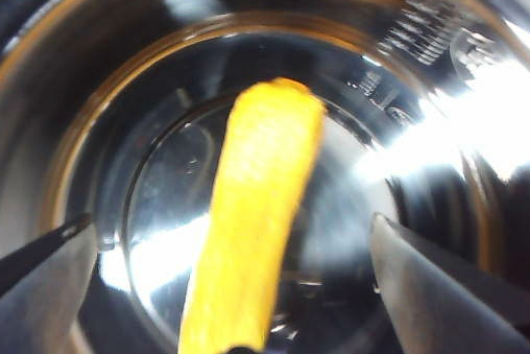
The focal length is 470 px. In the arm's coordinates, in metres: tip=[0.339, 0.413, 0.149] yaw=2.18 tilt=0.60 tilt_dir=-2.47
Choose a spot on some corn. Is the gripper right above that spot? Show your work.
Corn: at (258, 210)
Going straight down, the gripper lands at: (237, 230)
Gap right in the image ~ 0.008 m
Gap up in the image ~ 0.008 m
Image right, in the arm's axes = (cos(yaw), sin(yaw)) = (cos(2.18), sin(2.18)) = (-0.572, 0.820)
Image up, in the arm's axes = (-sin(yaw), cos(yaw)) = (-0.820, -0.572)
Move = gap right * image right + gap up * image up = 0.008 * (-0.572, 0.820) + 0.008 * (-0.820, -0.572) = (-0.011, 0.002) m
Target = tip + move = (0.339, 0.413) + (-0.011, 0.002) = (0.328, 0.415) m
Distance to move = sqrt((-0.011)**2 + 0.002**2) = 0.011 m
Lined up (within 0.02 m)? 0.011 < 0.02, so yes
